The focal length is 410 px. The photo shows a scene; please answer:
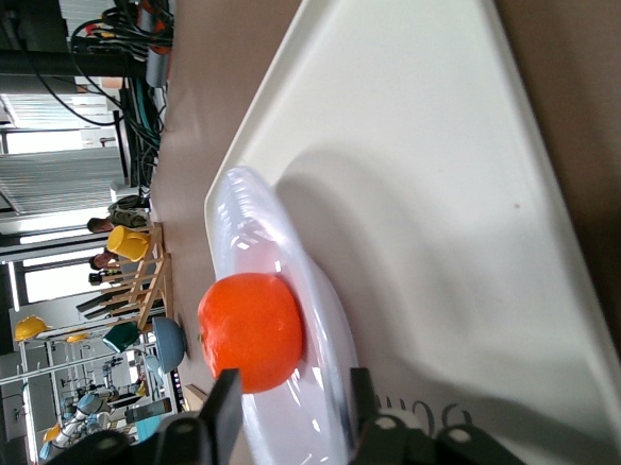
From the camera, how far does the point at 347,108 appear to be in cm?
18.5

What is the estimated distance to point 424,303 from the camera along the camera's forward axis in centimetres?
15.6

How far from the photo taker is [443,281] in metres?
0.144

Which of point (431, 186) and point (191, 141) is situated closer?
point (431, 186)

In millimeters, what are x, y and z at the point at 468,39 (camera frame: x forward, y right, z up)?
(118, 46, 56)

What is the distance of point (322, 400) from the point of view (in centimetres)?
24.9

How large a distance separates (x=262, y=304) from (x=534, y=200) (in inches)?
6.25

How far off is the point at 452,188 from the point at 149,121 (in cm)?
79.7

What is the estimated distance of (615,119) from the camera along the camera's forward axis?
0.091 meters

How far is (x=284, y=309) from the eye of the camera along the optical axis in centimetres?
23.3

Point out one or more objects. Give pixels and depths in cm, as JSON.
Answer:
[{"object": "orange", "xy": [250, 332], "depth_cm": 22.2}]

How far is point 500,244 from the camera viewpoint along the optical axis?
120mm

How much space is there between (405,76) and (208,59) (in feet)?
0.998

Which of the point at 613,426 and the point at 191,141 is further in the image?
the point at 191,141

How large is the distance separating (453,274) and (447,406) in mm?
53

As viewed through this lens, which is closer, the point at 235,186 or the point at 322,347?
the point at 322,347

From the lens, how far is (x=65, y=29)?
2.366 feet

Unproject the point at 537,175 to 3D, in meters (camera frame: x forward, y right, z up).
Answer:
(0.101, 0.057, 0.014)
